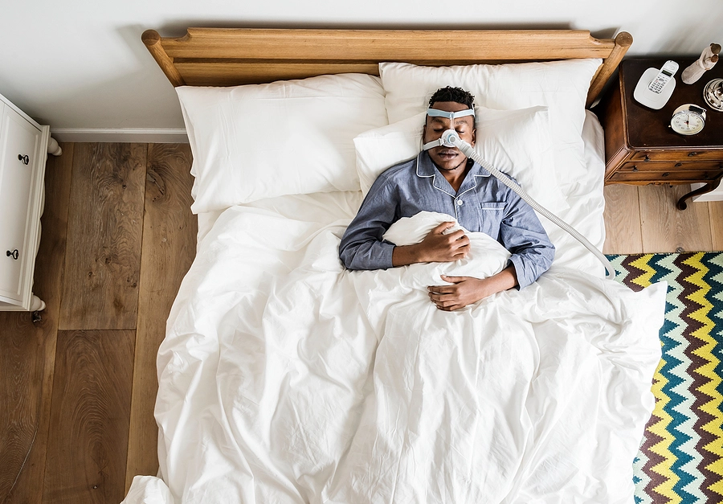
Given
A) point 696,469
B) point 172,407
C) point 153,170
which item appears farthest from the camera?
point 153,170

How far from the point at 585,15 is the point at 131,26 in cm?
140

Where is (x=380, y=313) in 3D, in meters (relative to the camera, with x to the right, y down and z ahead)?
(0.05, 0.17, 1.38)

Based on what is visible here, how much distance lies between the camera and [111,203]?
202 cm

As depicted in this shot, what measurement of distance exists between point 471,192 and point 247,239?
72cm

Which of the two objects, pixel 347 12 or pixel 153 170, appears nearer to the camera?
pixel 347 12

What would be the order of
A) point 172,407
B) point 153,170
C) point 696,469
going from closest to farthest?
point 172,407
point 696,469
point 153,170

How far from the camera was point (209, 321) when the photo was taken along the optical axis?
1.46m

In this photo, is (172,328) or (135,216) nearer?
(172,328)

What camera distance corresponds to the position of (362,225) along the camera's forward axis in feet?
5.06

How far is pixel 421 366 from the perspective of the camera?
4.13 ft

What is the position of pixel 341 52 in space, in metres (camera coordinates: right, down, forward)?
(-0.06, -0.64, 1.62)

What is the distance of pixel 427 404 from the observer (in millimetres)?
1226

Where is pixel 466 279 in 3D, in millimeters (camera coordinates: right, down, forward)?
(297, 77, 1422)

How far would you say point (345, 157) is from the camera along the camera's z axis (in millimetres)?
1653

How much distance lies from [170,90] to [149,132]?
28 centimetres

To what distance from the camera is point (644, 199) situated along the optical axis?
2.02m

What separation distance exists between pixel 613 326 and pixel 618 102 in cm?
79

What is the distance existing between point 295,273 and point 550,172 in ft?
2.86

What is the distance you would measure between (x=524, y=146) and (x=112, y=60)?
1.36 meters

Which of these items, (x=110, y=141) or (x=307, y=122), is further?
(x=110, y=141)

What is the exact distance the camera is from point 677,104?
64.1 inches

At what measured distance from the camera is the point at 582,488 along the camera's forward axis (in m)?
1.24
